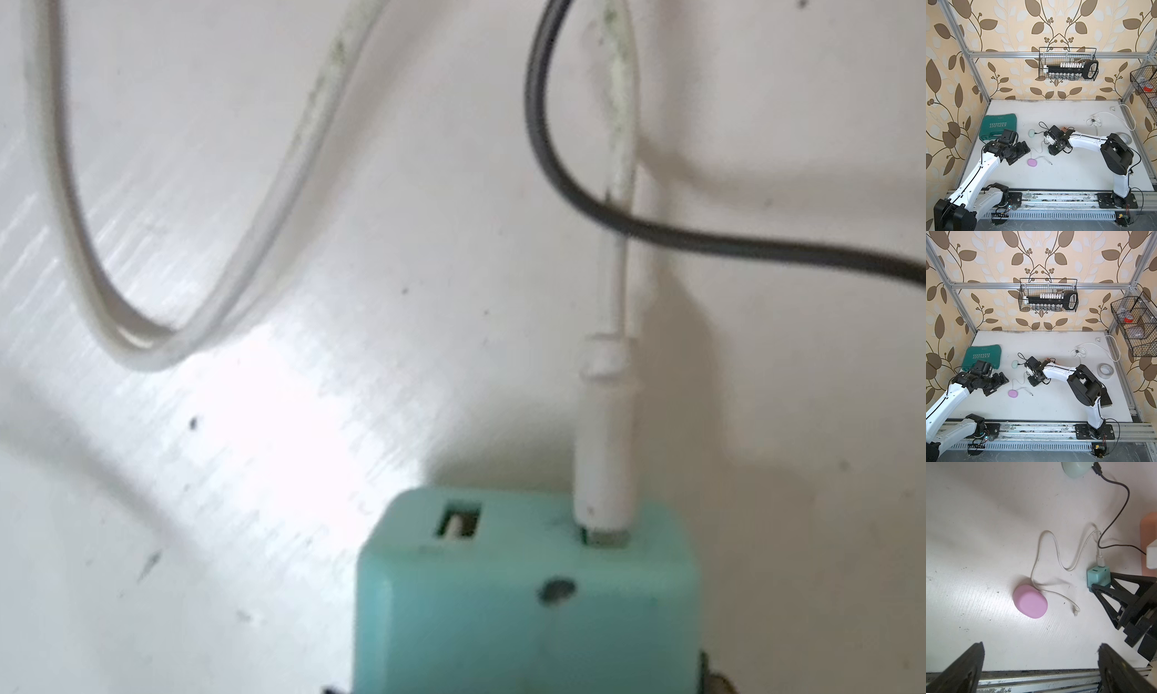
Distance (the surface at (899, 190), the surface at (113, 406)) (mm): 117
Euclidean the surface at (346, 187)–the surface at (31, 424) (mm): 62
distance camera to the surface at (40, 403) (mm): 121
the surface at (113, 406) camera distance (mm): 119
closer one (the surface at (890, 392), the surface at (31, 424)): surface at (890, 392)
